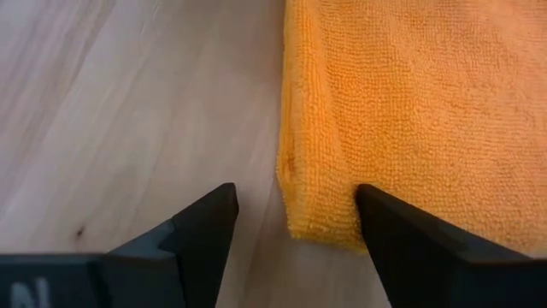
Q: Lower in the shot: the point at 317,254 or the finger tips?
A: the point at 317,254
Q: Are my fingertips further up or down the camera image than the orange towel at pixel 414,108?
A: down
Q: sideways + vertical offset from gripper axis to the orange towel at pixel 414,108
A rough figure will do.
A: 0.05 m right; 0.03 m up
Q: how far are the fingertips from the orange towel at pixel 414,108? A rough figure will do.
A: 0.07 m
